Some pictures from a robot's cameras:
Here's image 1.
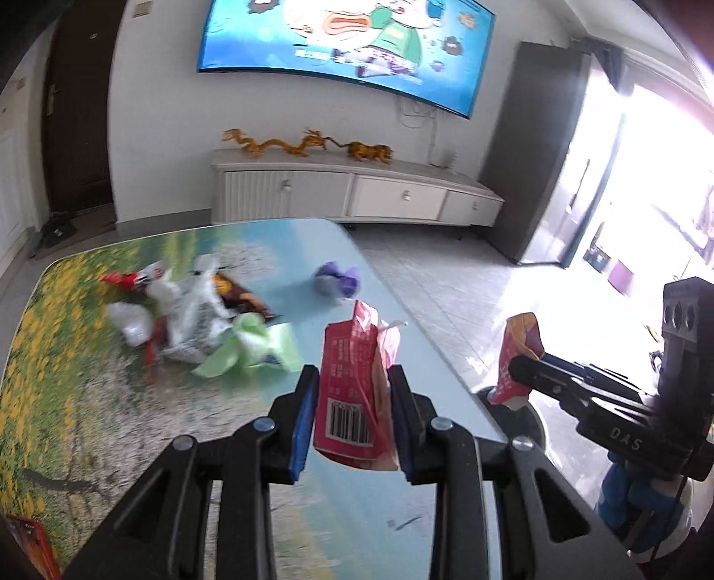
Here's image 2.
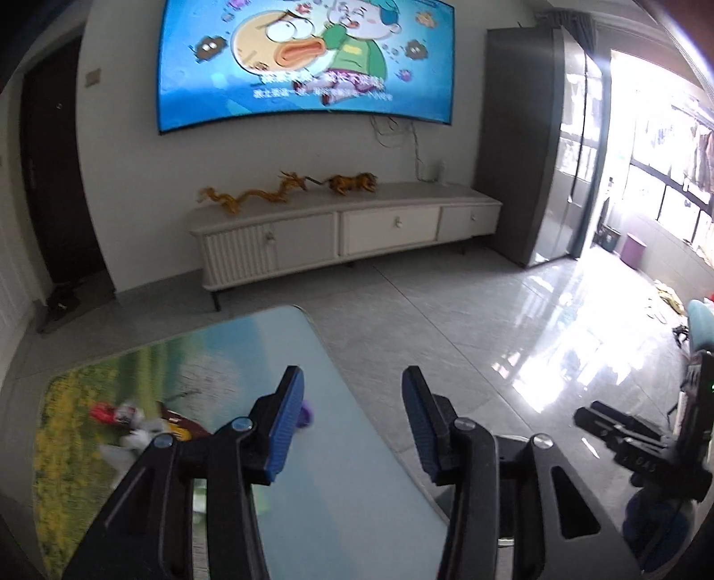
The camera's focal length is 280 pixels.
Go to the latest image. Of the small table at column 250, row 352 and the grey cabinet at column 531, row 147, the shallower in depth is the small table.
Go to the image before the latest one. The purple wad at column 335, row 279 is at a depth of 32.0 centimeters.
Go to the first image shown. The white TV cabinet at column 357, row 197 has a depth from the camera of 125.8 centimeters.
